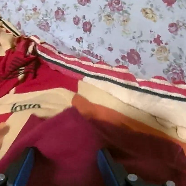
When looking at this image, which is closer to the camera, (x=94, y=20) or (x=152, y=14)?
(x=152, y=14)

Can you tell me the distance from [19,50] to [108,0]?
0.664 ft

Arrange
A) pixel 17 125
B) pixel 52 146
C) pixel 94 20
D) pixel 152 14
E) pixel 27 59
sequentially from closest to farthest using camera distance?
pixel 52 146, pixel 17 125, pixel 152 14, pixel 94 20, pixel 27 59

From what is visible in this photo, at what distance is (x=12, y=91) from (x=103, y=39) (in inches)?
7.42

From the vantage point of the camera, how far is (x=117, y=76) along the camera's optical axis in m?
0.213

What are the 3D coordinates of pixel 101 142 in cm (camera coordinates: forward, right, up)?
(12.2, 0.9, -4.6)

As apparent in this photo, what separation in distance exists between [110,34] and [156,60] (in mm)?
84

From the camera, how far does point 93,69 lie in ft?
0.758

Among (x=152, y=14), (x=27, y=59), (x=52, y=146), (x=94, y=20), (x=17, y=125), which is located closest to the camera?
(x=52, y=146)

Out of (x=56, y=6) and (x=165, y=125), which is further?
(x=56, y=6)

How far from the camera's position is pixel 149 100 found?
0.189 meters

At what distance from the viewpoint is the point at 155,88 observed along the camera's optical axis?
19.3cm

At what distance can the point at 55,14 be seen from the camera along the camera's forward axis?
0.794 ft

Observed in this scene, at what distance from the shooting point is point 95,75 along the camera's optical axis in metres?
0.225

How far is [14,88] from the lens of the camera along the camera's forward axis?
232 mm

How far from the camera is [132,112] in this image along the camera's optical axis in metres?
0.185

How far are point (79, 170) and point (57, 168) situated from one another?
2.0 centimetres

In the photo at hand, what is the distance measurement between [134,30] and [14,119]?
223 millimetres

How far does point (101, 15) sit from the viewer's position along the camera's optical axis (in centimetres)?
21.0

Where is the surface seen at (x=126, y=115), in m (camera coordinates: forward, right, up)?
(0.182, 0.045, -0.028)

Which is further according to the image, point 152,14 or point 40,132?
point 152,14

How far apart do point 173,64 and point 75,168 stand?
0.630ft

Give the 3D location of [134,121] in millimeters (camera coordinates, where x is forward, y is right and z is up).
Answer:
(175, 57, -36)
